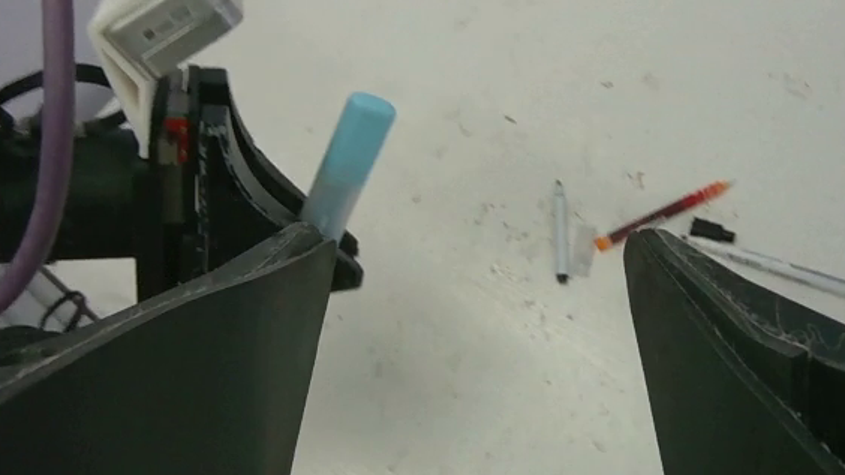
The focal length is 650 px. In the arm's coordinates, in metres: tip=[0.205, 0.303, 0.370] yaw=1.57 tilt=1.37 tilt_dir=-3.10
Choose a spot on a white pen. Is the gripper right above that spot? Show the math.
White pen: pixel (799, 273)
Going straight down, the gripper lands at: (582, 417)
Offset right in the picture ≈ 0.166 m
Offset up in the picture ≈ 0.094 m
Picture right, in the arm's axes = (cos(yaw), sin(yaw)) = (cos(1.57), sin(1.57)) = (0.001, 1.000)
Picture up, in the arm's axes = (-sin(yaw), cos(yaw)) = (-1.000, 0.001)
Move = offset right × picture right + offset up × picture up = 0.166 × (0.001, 1.000) + 0.094 × (-1.000, 0.001) = (-0.094, 0.166) m
Target = tip + move = (0.205, 0.303) + (-0.094, 0.166) = (0.111, 0.469) m
Distance to move = √((-0.094)² + 0.166²) = 0.191 m
Lined up (within 0.02 m)? 0.191 ≥ 0.02, so no
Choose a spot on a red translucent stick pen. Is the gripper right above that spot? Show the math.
Red translucent stick pen: pixel (715, 189)
Going straight down, the gripper lands at: (582, 417)
Offset right in the picture ≈ 0.118 m
Offset up in the picture ≈ 0.167 m
Picture right, in the arm's axes = (cos(yaw), sin(yaw)) = (cos(1.57), sin(1.57)) = (0.001, 1.000)
Picture up, in the arm's axes = (-sin(yaw), cos(yaw)) = (-1.000, 0.001)
Move = offset right × picture right + offset up × picture up = 0.118 × (0.001, 1.000) + 0.167 × (-1.000, 0.001) = (-0.167, 0.118) m
Target = tip + move = (0.205, 0.303) + (-0.167, 0.118) = (0.038, 0.421) m
Distance to move = √((-0.167)² + 0.118²) = 0.204 m
Lined up (within 0.02 m)? 0.204 ≥ 0.02, so no
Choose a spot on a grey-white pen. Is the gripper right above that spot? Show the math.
Grey-white pen: pixel (561, 201)
Going straight down, the gripper lands at: (582, 417)
Offset right in the picture ≈ -0.006 m
Offset up in the picture ≈ 0.167 m
Picture right, in the arm's axes = (cos(yaw), sin(yaw)) = (cos(1.57), sin(1.57)) = (0.001, 1.000)
Picture up, in the arm's axes = (-sin(yaw), cos(yaw)) = (-1.000, 0.001)
Move = offset right × picture right + offset up × picture up = -0.006 × (0.001, 1.000) + 0.167 × (-1.000, 0.001) = (-0.167, -0.006) m
Target = tip + move = (0.205, 0.303) + (-0.167, -0.006) = (0.038, 0.297) m
Distance to move = √((-0.167)² + (-0.006)²) = 0.167 m
Lined up (within 0.02 m)? 0.167 ≥ 0.02, so no
